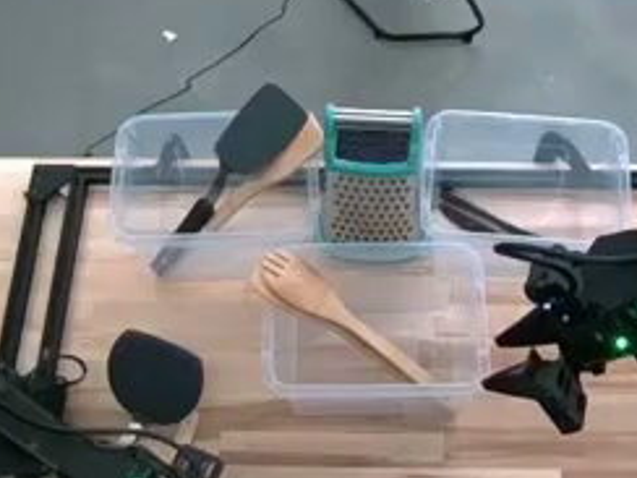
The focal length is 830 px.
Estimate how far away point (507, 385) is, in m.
0.743
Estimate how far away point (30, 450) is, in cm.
69.8
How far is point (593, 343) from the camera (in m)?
0.694
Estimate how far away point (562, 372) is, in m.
0.665
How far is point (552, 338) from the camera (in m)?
0.782
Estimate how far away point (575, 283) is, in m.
0.684
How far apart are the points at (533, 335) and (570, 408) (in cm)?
13.4
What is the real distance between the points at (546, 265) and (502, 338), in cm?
13.4
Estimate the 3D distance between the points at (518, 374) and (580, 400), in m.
0.065
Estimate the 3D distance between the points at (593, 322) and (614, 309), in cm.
2.0
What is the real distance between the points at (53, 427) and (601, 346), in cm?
46.8
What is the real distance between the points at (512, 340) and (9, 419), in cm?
45.2
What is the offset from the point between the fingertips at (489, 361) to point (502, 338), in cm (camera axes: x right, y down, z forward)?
1.4, -2.2, 1.1
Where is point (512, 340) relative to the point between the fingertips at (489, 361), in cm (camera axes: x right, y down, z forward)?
2.4, -1.9, 1.0
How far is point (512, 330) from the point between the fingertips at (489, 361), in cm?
3.7
